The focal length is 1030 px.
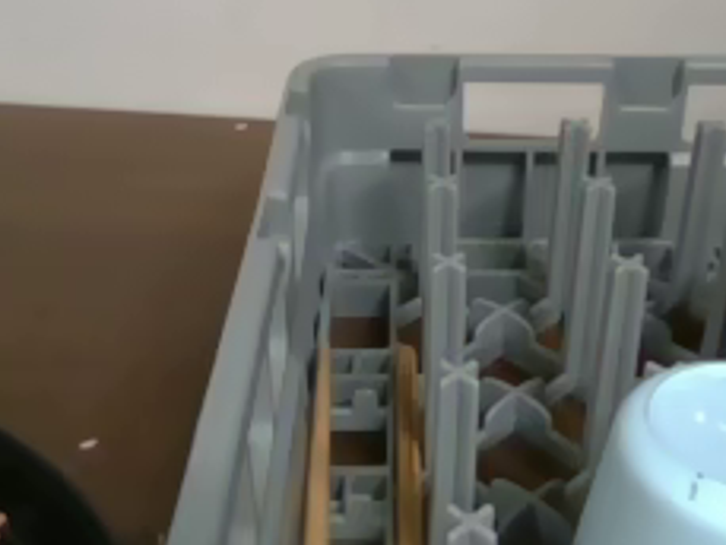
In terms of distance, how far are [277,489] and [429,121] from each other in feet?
0.73

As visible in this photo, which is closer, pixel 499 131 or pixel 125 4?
pixel 499 131

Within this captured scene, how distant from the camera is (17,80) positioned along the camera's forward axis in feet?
2.22

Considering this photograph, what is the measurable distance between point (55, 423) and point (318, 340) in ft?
0.35

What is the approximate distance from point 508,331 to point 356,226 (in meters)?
0.10

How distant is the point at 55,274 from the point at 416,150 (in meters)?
0.18

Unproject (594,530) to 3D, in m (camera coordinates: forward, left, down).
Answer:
(0.223, -0.051, 0.056)

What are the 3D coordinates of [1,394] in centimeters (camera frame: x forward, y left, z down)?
(41.7, 14.4, 4.9)

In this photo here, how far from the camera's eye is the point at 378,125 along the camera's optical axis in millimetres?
453

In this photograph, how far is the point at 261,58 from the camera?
0.64 meters

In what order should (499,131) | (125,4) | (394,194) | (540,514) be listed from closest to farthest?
(540,514), (394,194), (499,131), (125,4)

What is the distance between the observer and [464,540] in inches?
8.41

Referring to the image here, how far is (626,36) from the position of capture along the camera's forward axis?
1.964 ft

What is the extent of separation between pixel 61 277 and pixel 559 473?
0.866ft

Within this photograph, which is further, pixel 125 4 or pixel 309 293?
pixel 125 4

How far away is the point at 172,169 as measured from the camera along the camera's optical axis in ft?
1.96

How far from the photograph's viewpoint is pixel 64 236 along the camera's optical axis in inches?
20.87

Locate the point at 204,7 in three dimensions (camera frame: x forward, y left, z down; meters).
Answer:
(0.632, 0.096, -0.162)

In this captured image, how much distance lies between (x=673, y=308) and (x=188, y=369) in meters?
0.21

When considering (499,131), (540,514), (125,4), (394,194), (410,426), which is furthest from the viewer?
(125,4)

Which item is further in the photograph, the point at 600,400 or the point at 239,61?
the point at 239,61

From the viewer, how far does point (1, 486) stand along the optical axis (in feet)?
1.16

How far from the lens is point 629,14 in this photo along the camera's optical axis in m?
0.59
